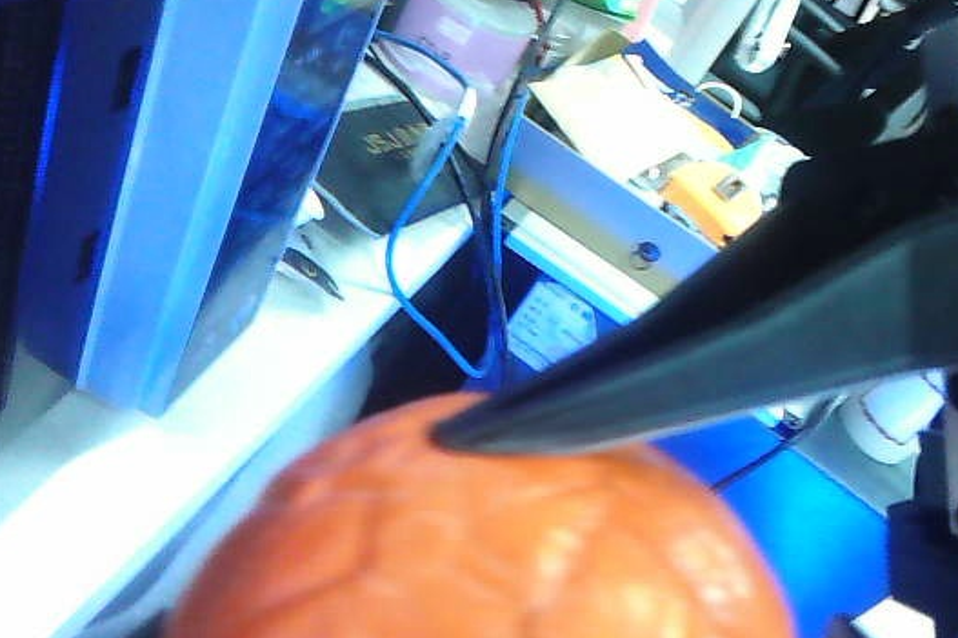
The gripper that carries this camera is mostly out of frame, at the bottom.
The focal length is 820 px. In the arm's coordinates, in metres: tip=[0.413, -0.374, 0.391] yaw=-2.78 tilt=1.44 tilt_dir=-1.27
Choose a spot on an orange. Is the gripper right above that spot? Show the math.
Orange: at (471, 575)
Where the gripper would land: (505, 625)
Error right in the picture ≈ -0.010 m
Error up in the picture ≈ -0.007 m (measured in the arm's xy plane; from this camera angle, the point appears above the landing spot)
Picture right, in the arm's axes = (cos(yaw), sin(yaw)) = (cos(-2.78), sin(-2.78)) = (-0.935, -0.354)
Picture up, in the arm's axes = (-sin(yaw), cos(yaw)) = (0.354, -0.935)
Move = error right × picture right + error up × picture up = -0.010 × (-0.935, -0.354) + (-0.007) × (0.354, -0.935) = (0.007, 0.010) m
Target = tip + move = (0.413, -0.374) + (0.007, 0.010) = (0.420, -0.364) m
Distance to move = √(0.007² + 0.010²) = 0.012 m
Lined up (within 0.02 m)? 0.012 < 0.02, so yes
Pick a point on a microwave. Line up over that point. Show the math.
Microwave: at (162, 129)
Where the gripper would land: (505, 625)
Error right in the picture ≈ -0.104 m
Error up in the picture ≈ 0.199 m
Picture right, in the arm's axes = (cos(yaw), sin(yaw)) = (cos(-2.78), sin(-2.78)) = (-0.935, -0.354)
Picture up, in the arm's axes = (-sin(yaw), cos(yaw)) = (0.354, -0.935)
Move = error right × picture right + error up × picture up = -0.104 × (-0.935, -0.354) + 0.199 × (0.354, -0.935) = (0.168, -0.149) m
Target = tip + move = (0.413, -0.374) + (0.168, -0.149) = (0.581, -0.523) m
Distance to move = √(0.168² + (-0.149)²) = 0.225 m
Lined up already (within 0.02 m)? 0.225 ≥ 0.02, so no
